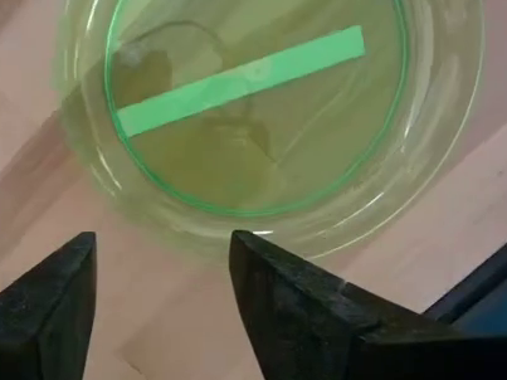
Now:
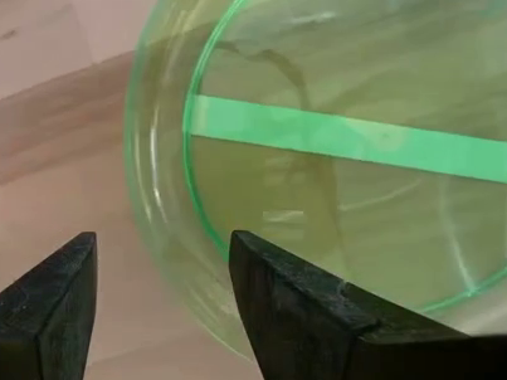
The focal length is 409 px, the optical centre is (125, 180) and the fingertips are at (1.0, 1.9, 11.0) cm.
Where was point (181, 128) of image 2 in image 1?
[118, 137]
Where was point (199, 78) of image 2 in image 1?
[112, 97]
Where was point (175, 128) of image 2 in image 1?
[114, 140]
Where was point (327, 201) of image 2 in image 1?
[249, 132]
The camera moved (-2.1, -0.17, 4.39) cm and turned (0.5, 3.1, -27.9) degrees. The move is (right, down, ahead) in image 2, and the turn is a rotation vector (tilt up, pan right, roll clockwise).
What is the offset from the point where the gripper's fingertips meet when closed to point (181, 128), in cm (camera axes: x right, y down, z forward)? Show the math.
Match in image 1: (118, 137)
Lens distortion: small
With the camera's turn undone = (118, 137) rotated by (-0.5, -3.1, 27.9) degrees = (117, 137)
Parallax in x = 117 - 181 = -64 px
Pixels from centre = 117 - 125 = -8 px
Depth = (focal length * move right - pixels from centre * move ahead) / parallax = (409 * (-2.1) - (-8) * 4.39) / (-64) = (-858.9 - (-35.12)) / (-64) = -823.78 / (-64) = 12.9 cm
Right of the camera = (x - centre x) * depth / focal length = (181 - 125) * 12.9 / 409 = 1.8 cm
Down from the camera = (y - centre y) * depth / focal length = (128 - 180) * 12.9 / 409 = -1.6 cm
From the fingertips = (right, down, depth) - fingertips = (1.8, -1.6, 12.9) - (1.0, 1.9, 11.0) = (0.8, -3.5, 1.9) cm
Would closing now pinch that exact spot? no
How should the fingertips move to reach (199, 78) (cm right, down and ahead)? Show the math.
Match in image 1: (112, 97)
Lens distortion: small
With the camera's turn undone = (112, 97) rotated by (-0.5, -3.1, 27.9) degrees = (130, 99)
Parallax in x = 130 - 199 = -69 px
Pixels from centre = 130 - 125 = 5 px
Depth = (focal length * move right - pixels from centre * move ahead) / parallax = (409 * (-2.1) - 5 * 4.39) / (-69) = (-858.9 - 21.95) / (-69) = -880.85 / (-69) = 12.8 cm
Right of the camera = (x - centre x) * depth / focal length = (199 - 125) * 12.8 / 409 = 2.3 cm
Down from the camera = (y - centre y) * depth / focal length = (78 - 180) * 12.8 / 409 = -3.2 cm
From the fingertips = (right, down, depth) - fingertips = (2.3, -3.2, 12.8) - (1.0, 1.9, 11.0) = (1.3, -5.1, 1.8) cm
Would closing now pinch that exact spot? no
